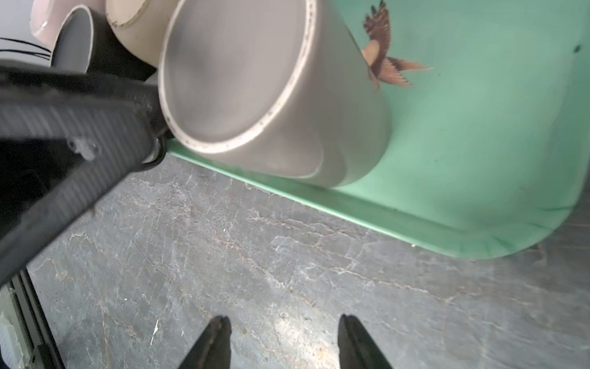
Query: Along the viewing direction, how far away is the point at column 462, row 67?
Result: The point at column 462, row 67 sits about 16.1 centimetres away.
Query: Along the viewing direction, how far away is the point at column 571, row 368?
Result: The point at column 571, row 368 sits about 13.4 centimetres away.
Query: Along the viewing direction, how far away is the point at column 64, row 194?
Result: The point at column 64, row 194 sits about 7.7 centimetres away.
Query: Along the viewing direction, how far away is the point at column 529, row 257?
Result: The point at column 529, row 257 sits about 14.3 centimetres away.
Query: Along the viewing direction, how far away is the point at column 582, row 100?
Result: The point at column 582, row 100 sits about 13.0 centimetres away.
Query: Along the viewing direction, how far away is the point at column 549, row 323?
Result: The point at column 549, row 323 sits about 13.8 centimetres away.
